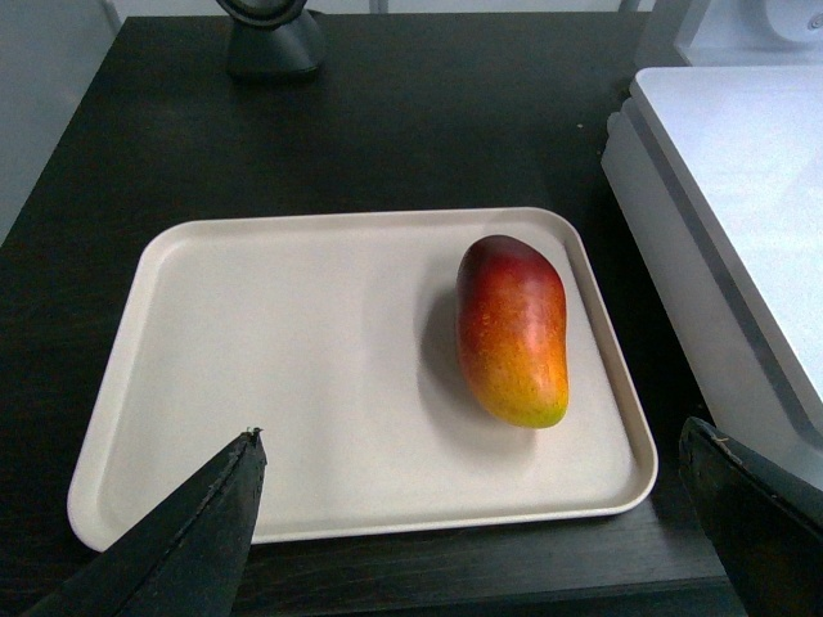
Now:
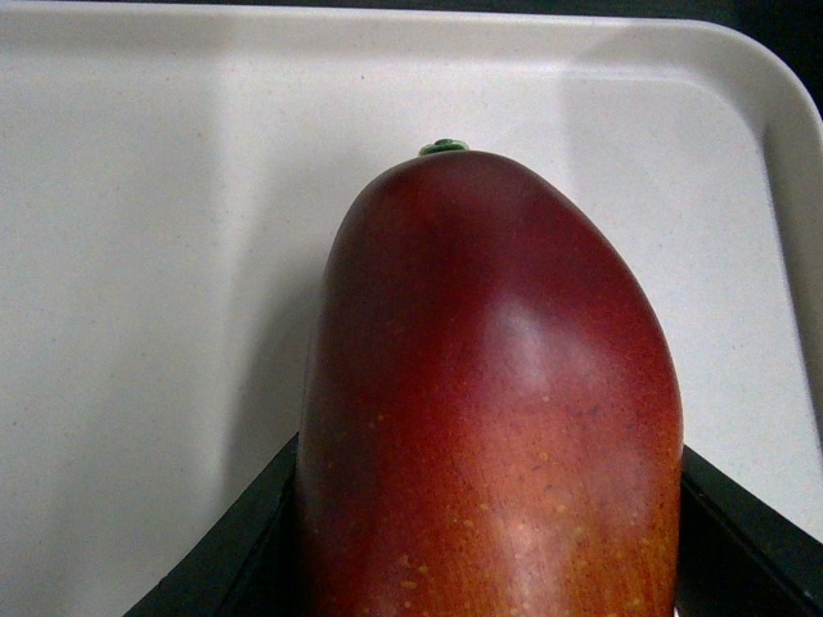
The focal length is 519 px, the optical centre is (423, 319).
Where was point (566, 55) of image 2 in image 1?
[485, 221]
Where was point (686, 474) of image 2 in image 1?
on the gripper
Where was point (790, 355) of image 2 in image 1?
[578, 311]
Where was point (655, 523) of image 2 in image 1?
on the gripper
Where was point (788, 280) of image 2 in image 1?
[576, 287]
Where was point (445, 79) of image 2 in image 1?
[441, 231]
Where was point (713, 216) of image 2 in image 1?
hidden
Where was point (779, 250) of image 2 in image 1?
[572, 278]
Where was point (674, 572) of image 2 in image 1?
on the gripper
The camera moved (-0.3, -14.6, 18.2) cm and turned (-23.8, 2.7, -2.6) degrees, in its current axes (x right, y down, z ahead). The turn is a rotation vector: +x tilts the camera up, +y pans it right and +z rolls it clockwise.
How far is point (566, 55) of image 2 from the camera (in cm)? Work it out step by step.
Match in image 1: (485, 221)
Lens distortion: small
Corrected for the turn = (485, 221) rotated by (23.8, -2.7, 2.6) degrees = (480, -33)
Shift in y = -33 - 55 = -88 px
Pixels from centre = -33 - 319 = -352 px
Depth = (focal length · move down - pixels from centre · move ahead) / shift = (519 · (-14.6) - (-352) · 18.2) / (-88) = (-7577.4 - (-6406.4)) / (-88) = -1171 / (-88) = 13.3 cm
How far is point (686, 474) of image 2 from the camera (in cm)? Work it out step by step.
Match in image 1: it moves with the camera, so can't triangulate
Estimated depth ≈ 7.9 cm
